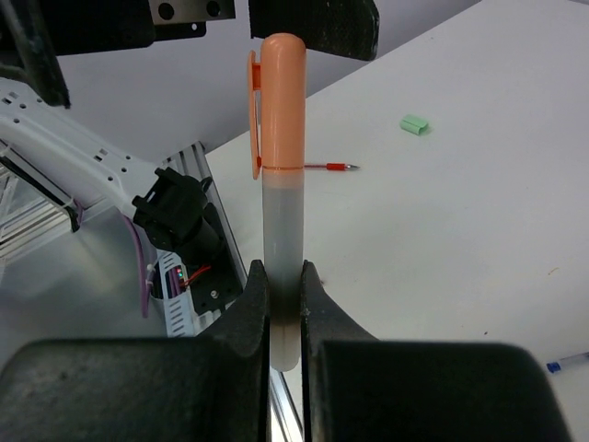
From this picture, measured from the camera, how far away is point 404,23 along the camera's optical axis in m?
0.753

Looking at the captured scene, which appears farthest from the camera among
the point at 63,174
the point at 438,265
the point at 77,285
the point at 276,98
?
the point at 63,174

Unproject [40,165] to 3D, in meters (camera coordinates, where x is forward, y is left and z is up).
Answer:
(0.671, 0.475, 0.107)

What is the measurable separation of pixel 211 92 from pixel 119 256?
35.8 cm

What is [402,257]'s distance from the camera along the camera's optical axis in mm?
435

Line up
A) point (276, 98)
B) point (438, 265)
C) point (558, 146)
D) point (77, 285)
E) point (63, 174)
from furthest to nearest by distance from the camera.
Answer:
point (63, 174) > point (77, 285) > point (558, 146) > point (438, 265) > point (276, 98)

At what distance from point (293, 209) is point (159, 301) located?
0.474 metres

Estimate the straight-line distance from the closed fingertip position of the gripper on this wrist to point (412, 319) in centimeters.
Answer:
28.4

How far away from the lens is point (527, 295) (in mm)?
360

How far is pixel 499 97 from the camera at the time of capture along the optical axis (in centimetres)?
54.0

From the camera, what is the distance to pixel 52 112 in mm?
403

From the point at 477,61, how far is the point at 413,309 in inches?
18.39

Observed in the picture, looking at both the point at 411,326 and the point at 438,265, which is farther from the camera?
the point at 438,265

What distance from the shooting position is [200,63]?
2.189ft

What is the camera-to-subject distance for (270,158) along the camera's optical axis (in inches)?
4.45

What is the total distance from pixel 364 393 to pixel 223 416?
0.061ft

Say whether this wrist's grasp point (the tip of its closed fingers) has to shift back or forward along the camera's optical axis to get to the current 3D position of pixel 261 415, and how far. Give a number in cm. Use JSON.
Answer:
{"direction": "back", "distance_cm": 8.8}

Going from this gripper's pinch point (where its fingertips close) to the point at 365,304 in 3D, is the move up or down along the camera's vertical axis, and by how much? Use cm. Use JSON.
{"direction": "down", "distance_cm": 7.4}

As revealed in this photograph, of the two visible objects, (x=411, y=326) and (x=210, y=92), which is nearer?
(x=411, y=326)

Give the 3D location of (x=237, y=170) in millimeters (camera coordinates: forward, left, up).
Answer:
(658, 101, 94)

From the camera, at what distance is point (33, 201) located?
868mm

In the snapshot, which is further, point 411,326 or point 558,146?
point 558,146

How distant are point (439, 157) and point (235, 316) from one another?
0.487 m

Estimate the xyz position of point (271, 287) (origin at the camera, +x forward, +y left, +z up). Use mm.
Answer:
(115, 7, -21)

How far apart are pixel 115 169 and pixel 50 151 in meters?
0.070

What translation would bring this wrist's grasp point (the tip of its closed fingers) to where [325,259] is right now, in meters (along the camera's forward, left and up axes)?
(0.325, -0.044, -0.028)

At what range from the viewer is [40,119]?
0.395 m
